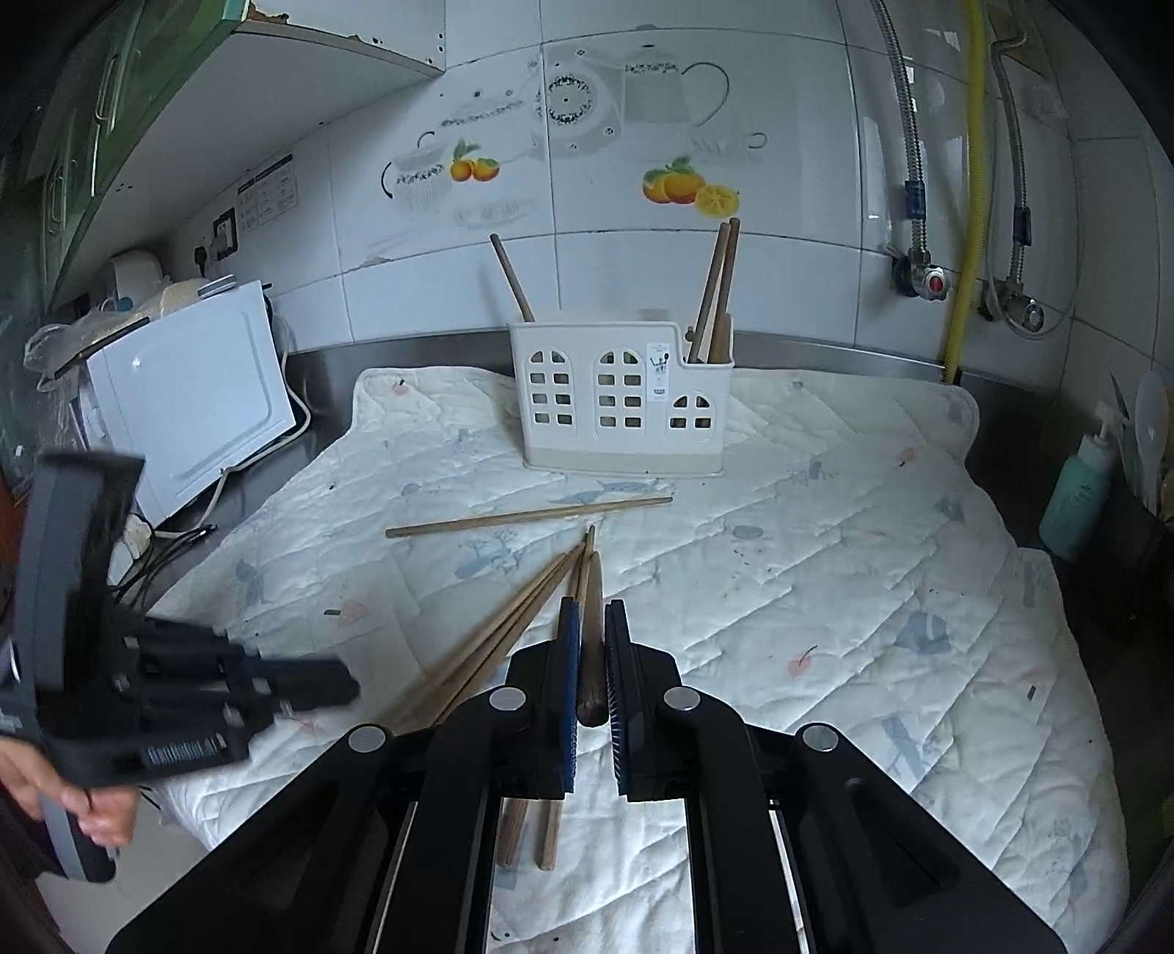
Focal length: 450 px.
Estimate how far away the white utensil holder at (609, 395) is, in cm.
39.9
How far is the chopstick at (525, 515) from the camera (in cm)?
38.0
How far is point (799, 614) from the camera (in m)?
0.256
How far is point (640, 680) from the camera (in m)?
0.089
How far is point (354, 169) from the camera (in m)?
0.426
